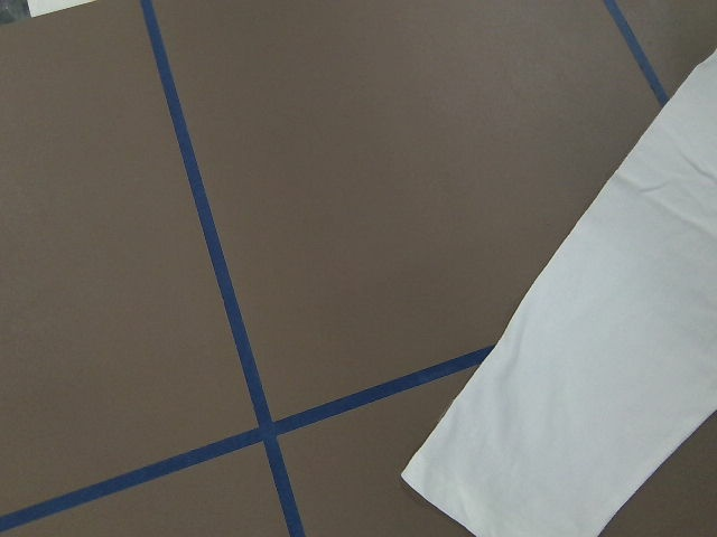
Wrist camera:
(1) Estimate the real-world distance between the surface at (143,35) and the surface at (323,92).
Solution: about 164 mm
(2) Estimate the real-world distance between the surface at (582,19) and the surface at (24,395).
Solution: about 550 mm
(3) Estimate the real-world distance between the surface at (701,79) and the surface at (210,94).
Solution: about 426 mm
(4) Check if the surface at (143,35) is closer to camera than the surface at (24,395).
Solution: no
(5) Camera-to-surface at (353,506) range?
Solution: about 361 mm
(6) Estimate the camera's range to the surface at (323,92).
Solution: about 439 mm
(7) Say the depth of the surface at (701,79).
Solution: about 454 mm
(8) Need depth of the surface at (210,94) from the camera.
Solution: about 436 mm
